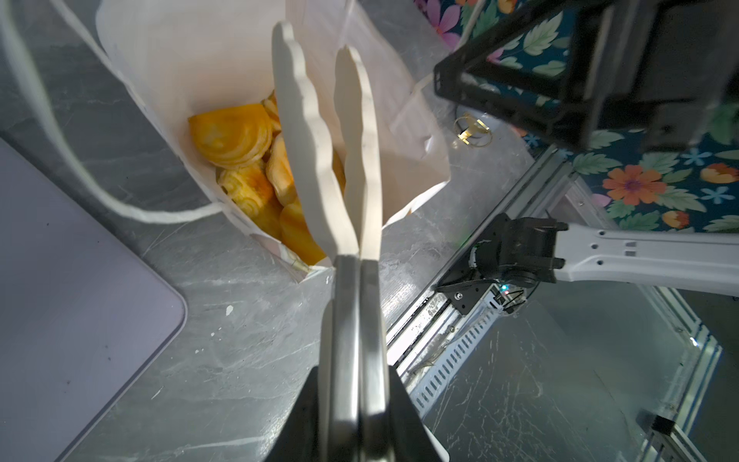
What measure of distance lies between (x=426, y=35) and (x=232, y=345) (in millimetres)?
646

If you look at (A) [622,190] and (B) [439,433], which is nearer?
(B) [439,433]

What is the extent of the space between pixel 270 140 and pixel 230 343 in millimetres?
273

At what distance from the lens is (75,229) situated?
34.0 centimetres

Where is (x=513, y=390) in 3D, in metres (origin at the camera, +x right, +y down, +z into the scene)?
(0.280, 0.258, 0.452)

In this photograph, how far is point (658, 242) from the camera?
0.888 feet

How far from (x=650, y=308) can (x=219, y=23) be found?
88.3cm

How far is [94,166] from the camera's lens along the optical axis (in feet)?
1.181

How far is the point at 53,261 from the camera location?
12.96 inches

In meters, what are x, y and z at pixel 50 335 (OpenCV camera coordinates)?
(-0.376, 0.117, 0.317)

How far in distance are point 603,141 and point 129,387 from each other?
86.8 cm

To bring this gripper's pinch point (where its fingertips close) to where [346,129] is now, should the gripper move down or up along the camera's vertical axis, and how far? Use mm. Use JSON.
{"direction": "up", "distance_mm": 98}

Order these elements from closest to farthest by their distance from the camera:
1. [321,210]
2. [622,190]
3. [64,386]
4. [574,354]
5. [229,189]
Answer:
[321,210], [229,189], [64,386], [574,354], [622,190]

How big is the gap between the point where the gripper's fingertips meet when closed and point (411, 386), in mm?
377

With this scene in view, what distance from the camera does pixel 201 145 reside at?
0.745 feet

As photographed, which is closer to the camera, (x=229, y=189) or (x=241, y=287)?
(x=229, y=189)

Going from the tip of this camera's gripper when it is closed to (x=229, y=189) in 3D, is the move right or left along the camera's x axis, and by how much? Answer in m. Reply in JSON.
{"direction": "left", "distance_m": 0.126}

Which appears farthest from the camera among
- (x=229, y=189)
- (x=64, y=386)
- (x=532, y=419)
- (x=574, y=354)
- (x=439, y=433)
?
(x=574, y=354)

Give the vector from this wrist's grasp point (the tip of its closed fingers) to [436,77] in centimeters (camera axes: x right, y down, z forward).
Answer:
(4.7, -13.2, 4.9)

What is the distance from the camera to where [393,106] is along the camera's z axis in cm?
20.0

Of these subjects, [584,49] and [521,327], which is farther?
[521,327]

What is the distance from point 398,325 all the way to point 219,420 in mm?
282

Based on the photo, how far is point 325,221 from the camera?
8.7 centimetres

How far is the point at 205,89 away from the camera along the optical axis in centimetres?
24.6

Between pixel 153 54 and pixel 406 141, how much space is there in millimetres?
193

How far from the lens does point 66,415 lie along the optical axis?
0.309 metres

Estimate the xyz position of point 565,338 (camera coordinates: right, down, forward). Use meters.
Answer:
(0.408, 0.189, 0.495)
